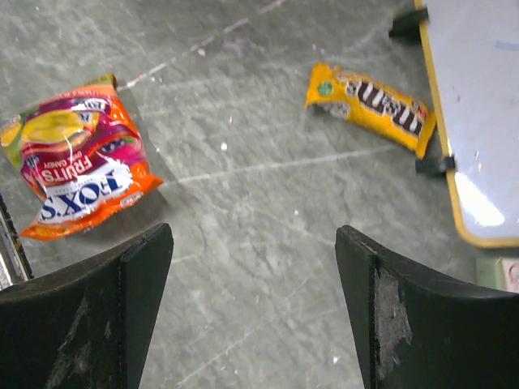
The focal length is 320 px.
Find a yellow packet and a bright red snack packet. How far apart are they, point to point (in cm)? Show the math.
Yellow packet: at (353, 97), depth ≈ 29.1 cm
Bright red snack packet: at (75, 146), depth ≈ 29.2 cm
Difference in the image plane ≈ 26.1 cm
Depth difference = 29.2 - 29.1 = 0.1 cm
Straight-line distance = √(difference in the image plane² + depth difference²) = √(26.1² + 0.1²) = 26.1 cm
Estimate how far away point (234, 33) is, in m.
0.348
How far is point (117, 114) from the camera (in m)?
0.310
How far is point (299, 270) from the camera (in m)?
0.294
